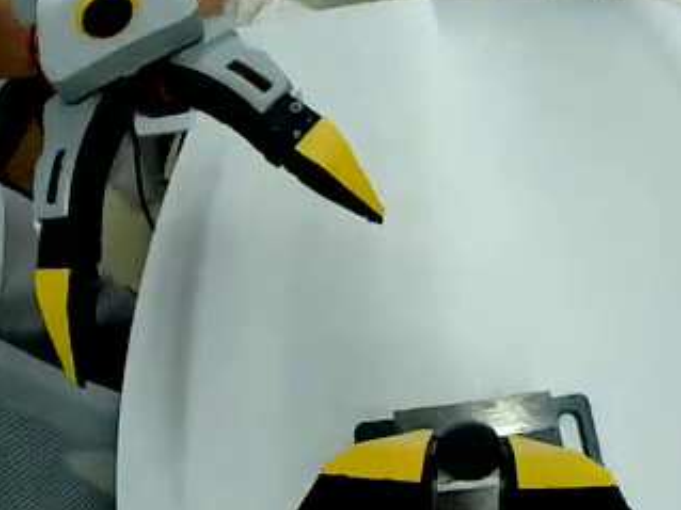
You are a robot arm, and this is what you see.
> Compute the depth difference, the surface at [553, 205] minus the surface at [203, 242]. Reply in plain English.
About -5.8cm.
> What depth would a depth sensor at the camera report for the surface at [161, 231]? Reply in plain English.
Looks like 37.4cm.
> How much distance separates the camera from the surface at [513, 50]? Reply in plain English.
Estimated at 40.4cm.
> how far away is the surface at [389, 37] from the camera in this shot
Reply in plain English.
It's about 45.6cm away.
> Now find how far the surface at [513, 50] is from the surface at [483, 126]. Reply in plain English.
Around 12.6cm.
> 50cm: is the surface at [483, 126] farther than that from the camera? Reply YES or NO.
NO
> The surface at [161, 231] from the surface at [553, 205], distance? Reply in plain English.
It comes to 31.9cm.
